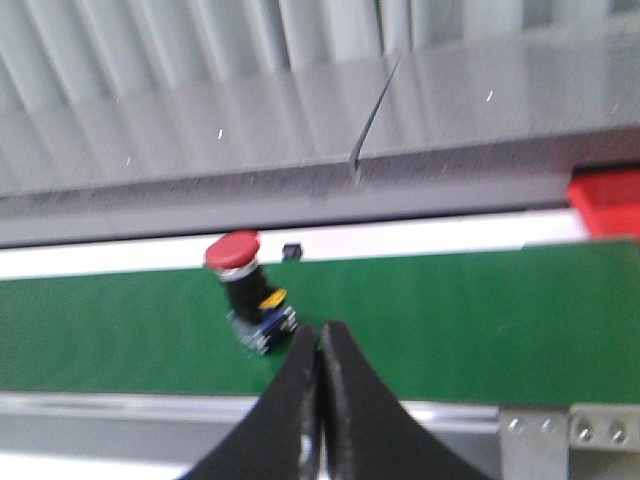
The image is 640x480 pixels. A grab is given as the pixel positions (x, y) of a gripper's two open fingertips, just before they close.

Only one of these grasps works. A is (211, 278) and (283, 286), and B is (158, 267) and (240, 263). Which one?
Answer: A

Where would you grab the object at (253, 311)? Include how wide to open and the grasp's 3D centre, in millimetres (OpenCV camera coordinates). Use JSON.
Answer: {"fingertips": [[226, 313], [265, 261]], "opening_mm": 55, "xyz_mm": [-45, 37, 320]}

